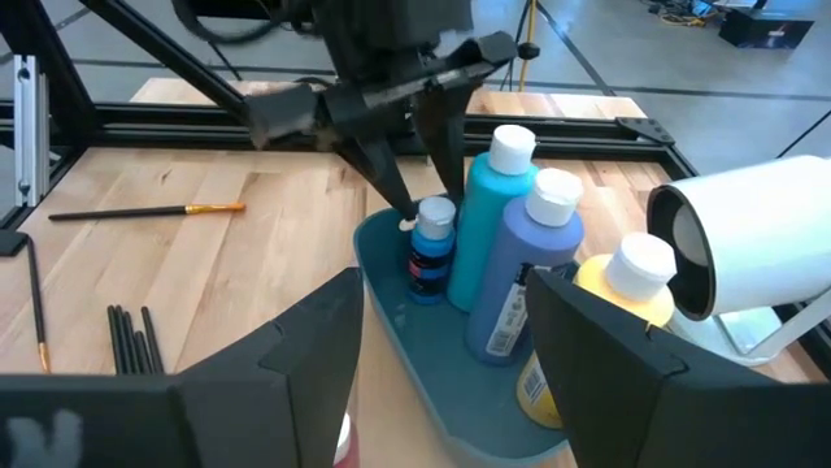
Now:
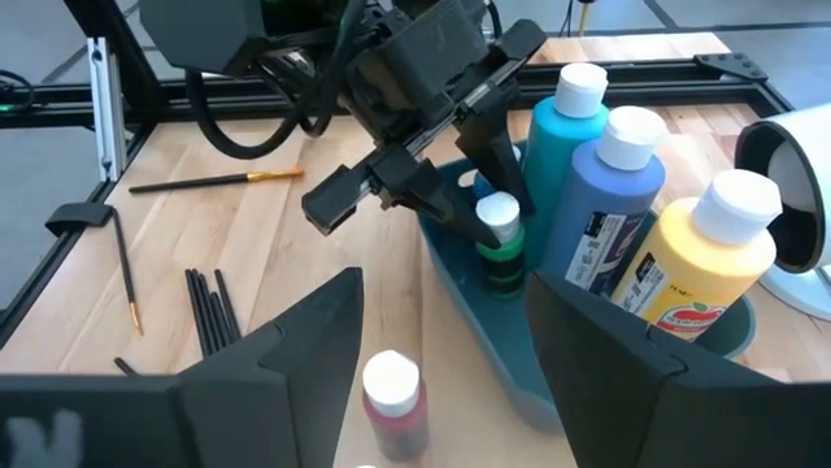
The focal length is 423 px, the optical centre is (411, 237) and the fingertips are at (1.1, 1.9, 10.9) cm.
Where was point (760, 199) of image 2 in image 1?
[659, 262]
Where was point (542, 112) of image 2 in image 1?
[477, 166]
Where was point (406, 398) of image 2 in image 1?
[341, 444]
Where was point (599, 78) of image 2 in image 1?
[528, 140]
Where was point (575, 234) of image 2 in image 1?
[506, 282]
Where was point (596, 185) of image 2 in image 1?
[524, 238]
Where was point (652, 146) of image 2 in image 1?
[572, 205]
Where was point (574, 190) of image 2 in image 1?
[504, 242]
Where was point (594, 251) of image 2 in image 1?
[522, 299]
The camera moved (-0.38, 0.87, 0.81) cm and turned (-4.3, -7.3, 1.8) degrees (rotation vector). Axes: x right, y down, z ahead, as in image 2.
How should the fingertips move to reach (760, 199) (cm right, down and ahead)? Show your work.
Same point in image 1: (659, 262)
Lens distortion: small
Without the rotation = (659, 262) rotated by (4.3, 7.3, -1.8) degrees = (738, 222)
Parallax in y = 222 - 199 = 23 px
Pixels from centre = 222 - 237 = -15 px
Depth = (focal length · move down - pixels from centre · move ahead) / parallax = (423 · 0.87 - (-15) · 0.81) / 23 = (368.01 - (-12.15)) / 23 = 380.16 / 23 = 16.5 cm
Right of the camera ≈ 13.8 cm
Down from the camera ≈ -1.5 cm
From the fingertips = (right, down, depth) - fingertips = (13.8, -1.5, 16.5) - (1.1, 1.9, 10.9) = (12.7, -3.4, 5.6) cm
If I closed now, would that point be between the fingertips? no
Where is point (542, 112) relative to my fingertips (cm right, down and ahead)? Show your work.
Same point in image 1: (477, 166)
Lens distortion: small, but the shift is too small to rely on once the turn is undone
Depth by eye ≈ 26.4 cm
Right of the camera = (x - centre x) · depth / focal length = (542 - 411) · 26.4 / 423 = 8.2 cm
Down from the camera = (y - centre y) · depth / focal length = (112 - 237) · 26.4 / 423 = -7.8 cm
From the fingertips = (right, down, depth) - fingertips = (8.2, -7.8, 26.4) - (1.1, 1.9, 10.9) = (7.1, -9.7, 15.5) cm
If I closed now, would that point be between the fingertips? no
